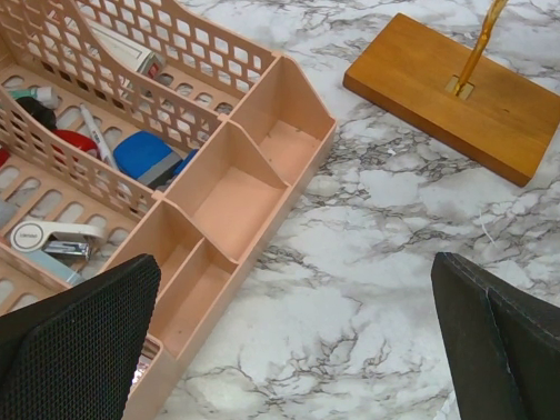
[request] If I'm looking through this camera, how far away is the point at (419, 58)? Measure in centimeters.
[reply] 50.1
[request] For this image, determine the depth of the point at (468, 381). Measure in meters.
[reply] 0.116
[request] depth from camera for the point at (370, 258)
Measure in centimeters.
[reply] 41.6
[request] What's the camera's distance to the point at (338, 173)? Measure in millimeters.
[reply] 455
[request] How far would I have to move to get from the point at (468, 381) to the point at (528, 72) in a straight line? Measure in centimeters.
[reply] 51.7
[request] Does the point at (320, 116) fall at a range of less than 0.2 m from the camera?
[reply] no
